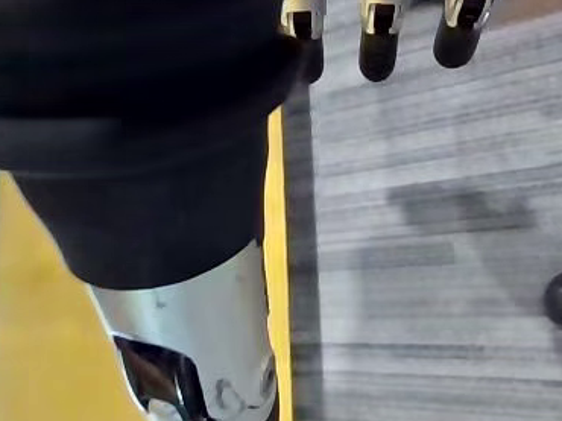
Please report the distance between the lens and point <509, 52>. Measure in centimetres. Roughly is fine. 57
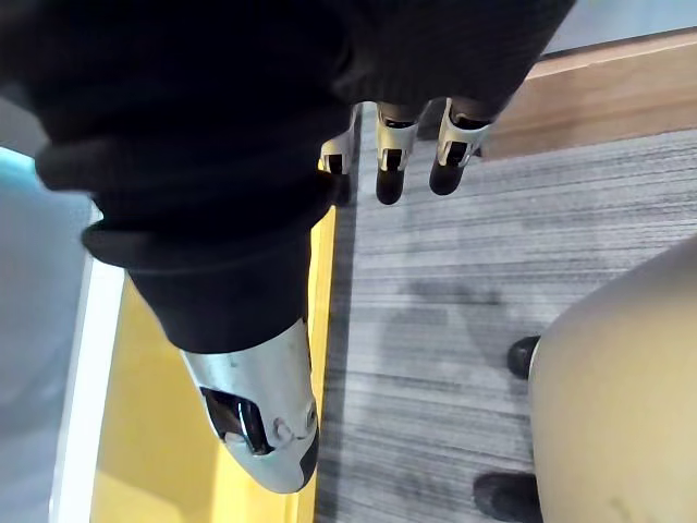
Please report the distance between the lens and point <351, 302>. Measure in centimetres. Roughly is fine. 67
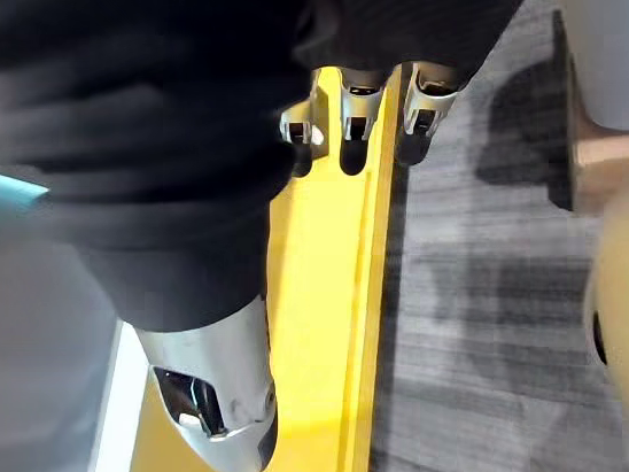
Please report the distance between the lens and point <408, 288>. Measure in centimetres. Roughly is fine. 62
